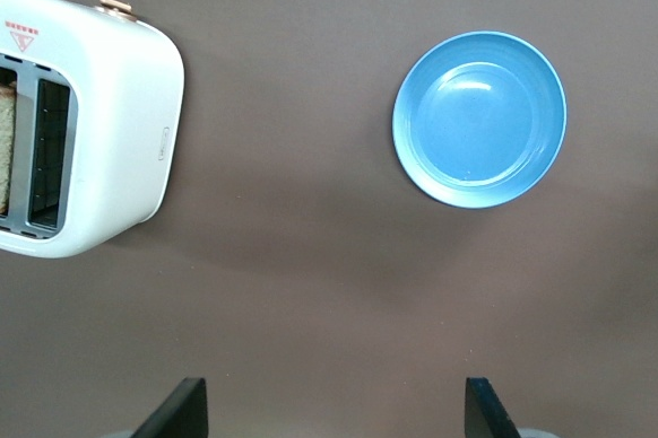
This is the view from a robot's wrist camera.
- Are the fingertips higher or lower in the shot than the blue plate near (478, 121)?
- Lower.
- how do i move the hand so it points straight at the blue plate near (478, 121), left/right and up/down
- Right: 143mm, up: 149mm.
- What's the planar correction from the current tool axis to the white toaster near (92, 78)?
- Left: 212mm, up: 161mm.
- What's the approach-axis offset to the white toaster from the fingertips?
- 202mm.
